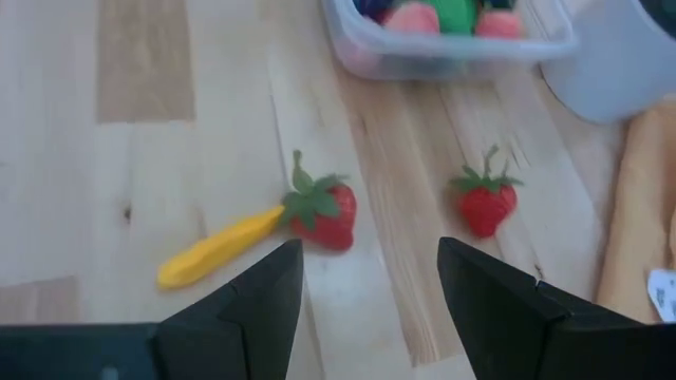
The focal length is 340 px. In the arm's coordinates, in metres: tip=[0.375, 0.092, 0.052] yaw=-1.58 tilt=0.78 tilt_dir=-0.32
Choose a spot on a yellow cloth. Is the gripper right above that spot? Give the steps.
Yellow cloth: at (644, 205)
Going straight down, the gripper lands at: (320, 277)
Gap right in the picture ≈ 0.241 m
Gap up in the picture ≈ 0.060 m
Picture right, in the arm's axes = (cos(yaw), sin(yaw)) = (cos(-1.58), sin(-1.58)) = (-0.009, -1.000)
Picture up, in the arm's axes = (-sin(yaw), cos(yaw)) = (1.000, -0.009)
Move = gap right × picture right + gap up × picture up = 0.241 × (-0.009, -1.000) + 0.060 × (1.000, -0.009) = (0.058, -0.242) m
Target = tip + move = (0.375, 0.092) + (0.058, -0.242) = (0.433, -0.150) m
Distance to move = √(0.058² + (-0.242)²) = 0.249 m
Lined up (within 0.02 m)? 0.249 ≥ 0.02, so no
